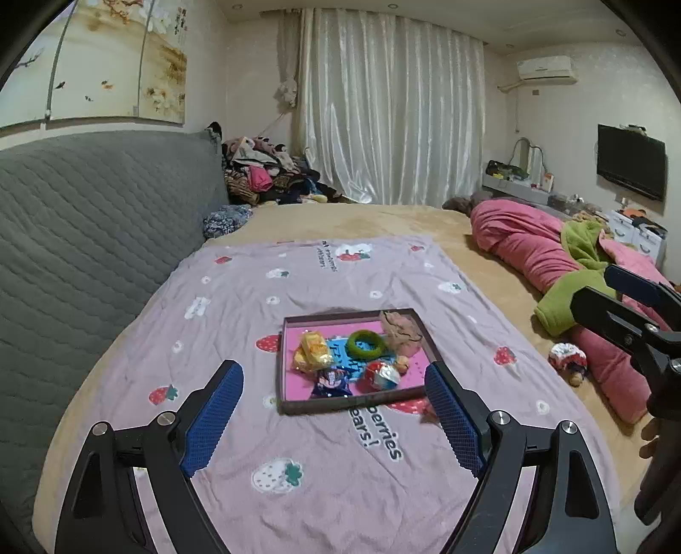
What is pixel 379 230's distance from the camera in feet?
3.96

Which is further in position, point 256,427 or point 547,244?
point 547,244

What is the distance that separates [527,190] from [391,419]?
287.4 cm

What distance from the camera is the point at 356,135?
88.22 inches

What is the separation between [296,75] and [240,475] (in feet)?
9.77

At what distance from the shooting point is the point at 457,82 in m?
2.05

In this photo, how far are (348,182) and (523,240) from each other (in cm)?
195.0

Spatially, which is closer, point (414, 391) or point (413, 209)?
point (414, 391)

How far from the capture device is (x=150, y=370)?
427mm

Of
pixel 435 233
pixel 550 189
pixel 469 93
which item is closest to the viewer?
pixel 435 233

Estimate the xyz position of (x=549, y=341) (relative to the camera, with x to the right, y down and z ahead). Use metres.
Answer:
(0.566, 0.131, 0.521)

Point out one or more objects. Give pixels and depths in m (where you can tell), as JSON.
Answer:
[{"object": "small tan ball", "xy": [403, 363], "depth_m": 0.465}, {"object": "green cloth", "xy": [566, 293]}, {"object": "green ring", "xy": [365, 345]}, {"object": "beige scrunchie", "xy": [401, 330], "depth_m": 0.523}, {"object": "lilac strawberry-print blanket", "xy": [256, 307], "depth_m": 0.645}, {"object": "red-and-white egg", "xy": [381, 375], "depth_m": 0.418}]

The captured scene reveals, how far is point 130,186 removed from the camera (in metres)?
0.63

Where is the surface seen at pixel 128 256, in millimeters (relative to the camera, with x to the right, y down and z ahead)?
(-643, -110, 622)

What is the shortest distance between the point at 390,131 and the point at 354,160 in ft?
1.68

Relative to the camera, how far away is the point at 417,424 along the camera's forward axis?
374mm

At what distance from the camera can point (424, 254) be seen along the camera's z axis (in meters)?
0.94

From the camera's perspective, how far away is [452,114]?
2256mm
